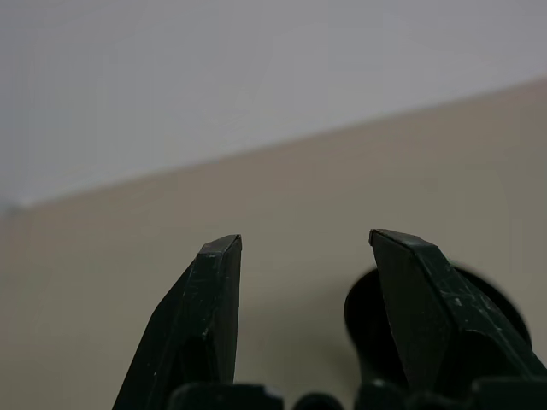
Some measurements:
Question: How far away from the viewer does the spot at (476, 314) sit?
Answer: 6.2 centimeters.

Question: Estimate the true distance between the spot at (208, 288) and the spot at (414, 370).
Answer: 4.9 centimeters.

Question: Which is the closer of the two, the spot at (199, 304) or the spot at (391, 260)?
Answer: The spot at (199, 304).

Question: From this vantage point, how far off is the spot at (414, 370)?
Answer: 7.4 centimeters.

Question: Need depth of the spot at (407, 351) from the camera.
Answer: 7.7 centimeters.

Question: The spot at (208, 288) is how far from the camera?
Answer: 6.9 centimeters.

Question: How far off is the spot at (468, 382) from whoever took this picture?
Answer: 6.4 centimeters.

